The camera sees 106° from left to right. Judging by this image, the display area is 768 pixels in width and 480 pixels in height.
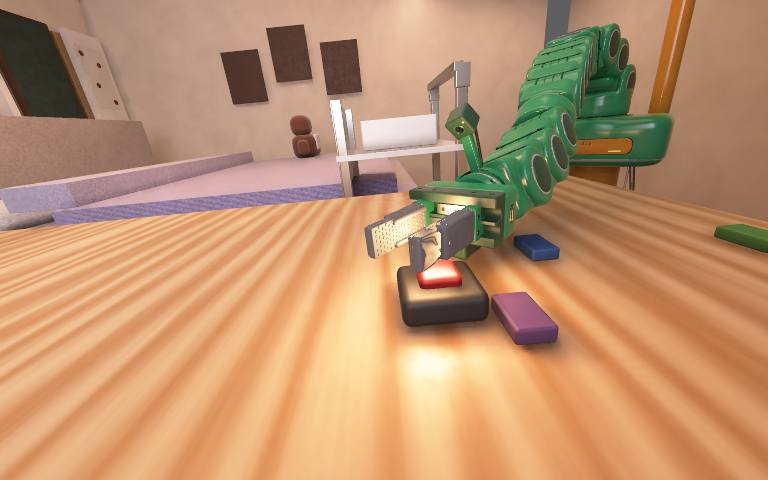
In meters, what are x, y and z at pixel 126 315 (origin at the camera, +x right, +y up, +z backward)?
(-0.276, -0.081, -0.310)

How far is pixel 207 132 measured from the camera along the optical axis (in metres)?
3.523

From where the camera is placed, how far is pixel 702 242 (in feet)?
1.128

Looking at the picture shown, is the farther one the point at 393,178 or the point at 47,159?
the point at 47,159

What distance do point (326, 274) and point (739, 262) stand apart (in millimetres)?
439

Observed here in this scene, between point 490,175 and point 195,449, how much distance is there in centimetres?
32.3

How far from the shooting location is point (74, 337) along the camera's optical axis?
0.281 metres

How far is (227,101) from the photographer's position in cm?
340.9

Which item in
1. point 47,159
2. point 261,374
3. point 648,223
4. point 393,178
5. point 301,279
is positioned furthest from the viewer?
point 47,159

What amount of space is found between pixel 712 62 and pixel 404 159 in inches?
103.46

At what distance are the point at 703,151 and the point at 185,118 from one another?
4.926 meters

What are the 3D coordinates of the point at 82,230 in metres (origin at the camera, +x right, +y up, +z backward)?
(-0.730, 0.023, -0.699)

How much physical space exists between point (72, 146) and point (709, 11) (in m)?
4.631

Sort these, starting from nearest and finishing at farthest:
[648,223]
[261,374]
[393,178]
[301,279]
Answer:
[261,374]
[301,279]
[648,223]
[393,178]

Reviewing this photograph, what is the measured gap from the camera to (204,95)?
133.10 inches

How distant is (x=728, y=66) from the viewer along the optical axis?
186.4 cm

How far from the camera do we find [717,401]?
0.163m

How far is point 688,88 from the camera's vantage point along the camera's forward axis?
211.1cm

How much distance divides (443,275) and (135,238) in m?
0.654

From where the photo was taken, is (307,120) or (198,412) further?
(307,120)

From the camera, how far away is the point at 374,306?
283 millimetres

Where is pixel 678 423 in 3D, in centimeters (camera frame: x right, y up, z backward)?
(15.7, -9.8, -15.4)

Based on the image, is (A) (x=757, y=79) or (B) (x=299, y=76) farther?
(B) (x=299, y=76)
